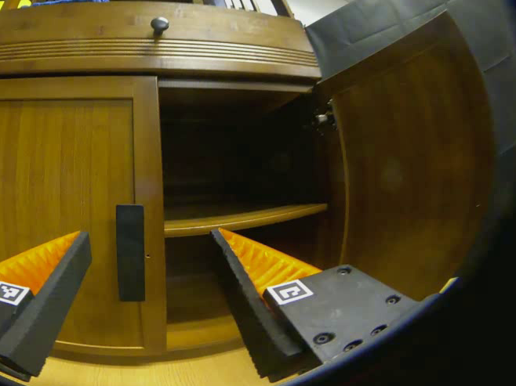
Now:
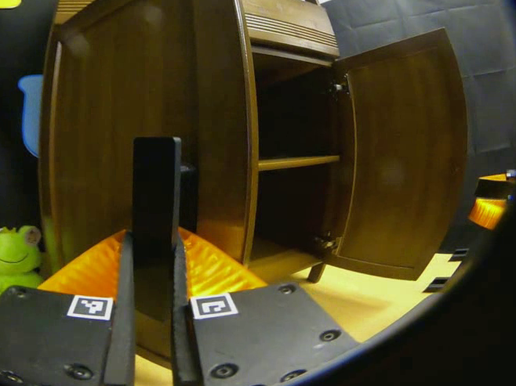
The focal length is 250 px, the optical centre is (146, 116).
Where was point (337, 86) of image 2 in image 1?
[321, 117]
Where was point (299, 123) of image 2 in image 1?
[282, 163]
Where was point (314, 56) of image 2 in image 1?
[290, 83]
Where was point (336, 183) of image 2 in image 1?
[324, 237]
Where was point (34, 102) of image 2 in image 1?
hidden
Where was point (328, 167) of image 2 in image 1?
[317, 218]
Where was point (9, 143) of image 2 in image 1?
out of view
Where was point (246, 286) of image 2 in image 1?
on the gripper
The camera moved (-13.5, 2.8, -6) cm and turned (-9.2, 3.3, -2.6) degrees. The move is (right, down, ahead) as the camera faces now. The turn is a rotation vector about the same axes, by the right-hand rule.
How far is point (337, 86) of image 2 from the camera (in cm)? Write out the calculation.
Match in image 1: (321, 117)
Lens distortion: too large to triangulate
Depth by eye ≈ 41.5 cm
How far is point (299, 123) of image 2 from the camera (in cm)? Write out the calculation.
Match in image 1: (282, 163)
Lens distortion: too large to triangulate
Depth by eye ≈ 55.9 cm
